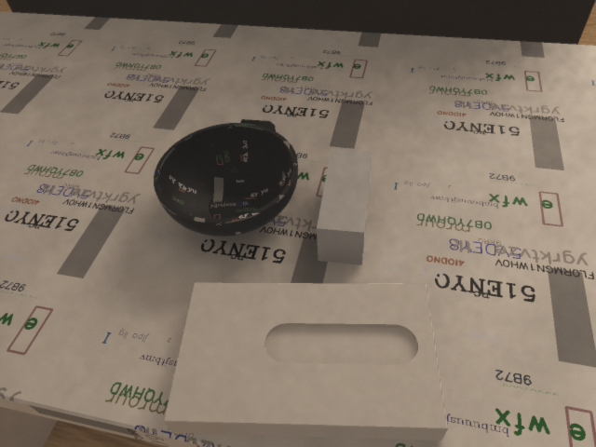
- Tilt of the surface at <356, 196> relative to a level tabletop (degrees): 0
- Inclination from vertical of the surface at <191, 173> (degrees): 43
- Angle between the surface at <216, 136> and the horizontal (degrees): 82
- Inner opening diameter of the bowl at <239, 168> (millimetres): 122
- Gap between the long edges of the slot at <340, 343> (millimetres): 31
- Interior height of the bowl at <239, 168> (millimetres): 48
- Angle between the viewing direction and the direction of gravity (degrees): 41
